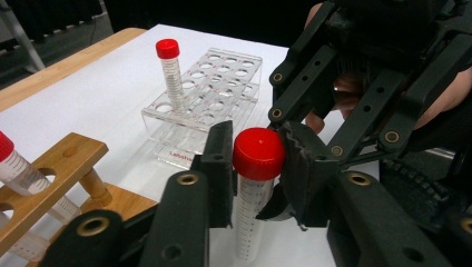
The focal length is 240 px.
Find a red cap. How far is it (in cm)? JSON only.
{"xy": [257, 151], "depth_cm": 8.5}
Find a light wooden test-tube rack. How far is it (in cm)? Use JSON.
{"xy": [68, 161], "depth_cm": 17.3}
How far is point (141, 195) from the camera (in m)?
0.253
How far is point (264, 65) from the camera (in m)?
0.457
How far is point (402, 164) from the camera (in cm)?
32.5
